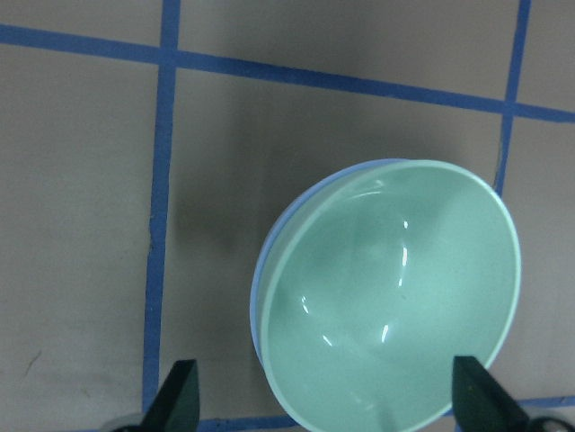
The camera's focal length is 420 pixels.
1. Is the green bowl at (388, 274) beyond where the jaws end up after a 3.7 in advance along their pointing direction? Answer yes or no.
yes
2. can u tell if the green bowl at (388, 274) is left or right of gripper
right
